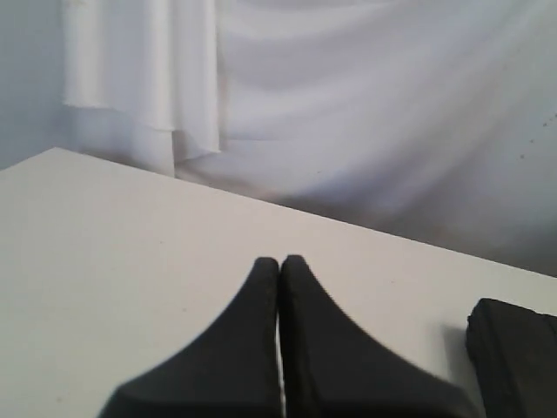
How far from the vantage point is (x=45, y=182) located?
679mm

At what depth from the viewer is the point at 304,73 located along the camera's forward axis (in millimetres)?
763

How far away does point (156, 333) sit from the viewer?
44.2cm

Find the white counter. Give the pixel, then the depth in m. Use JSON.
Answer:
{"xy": [130, 262], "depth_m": 0.535}

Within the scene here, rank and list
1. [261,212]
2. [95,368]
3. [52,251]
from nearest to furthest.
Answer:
1. [95,368]
2. [52,251]
3. [261,212]

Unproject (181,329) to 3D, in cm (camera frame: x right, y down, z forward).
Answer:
(-10.0, 14.7, 45.2)

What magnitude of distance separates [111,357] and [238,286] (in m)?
0.165

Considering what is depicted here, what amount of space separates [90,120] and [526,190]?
2.679 ft

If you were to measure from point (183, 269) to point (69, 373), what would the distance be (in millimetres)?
178

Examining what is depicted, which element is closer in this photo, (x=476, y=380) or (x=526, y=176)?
(x=476, y=380)

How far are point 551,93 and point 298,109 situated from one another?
0.415m

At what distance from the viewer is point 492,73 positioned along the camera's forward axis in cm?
70.3

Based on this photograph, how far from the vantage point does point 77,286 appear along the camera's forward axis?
1.591 feet

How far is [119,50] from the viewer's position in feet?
2.554

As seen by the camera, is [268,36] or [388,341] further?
[268,36]

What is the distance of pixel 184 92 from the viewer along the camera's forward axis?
0.805 metres

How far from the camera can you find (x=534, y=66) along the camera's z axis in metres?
0.689

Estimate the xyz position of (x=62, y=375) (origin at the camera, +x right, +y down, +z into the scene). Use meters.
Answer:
(-0.190, 0.165, 0.384)
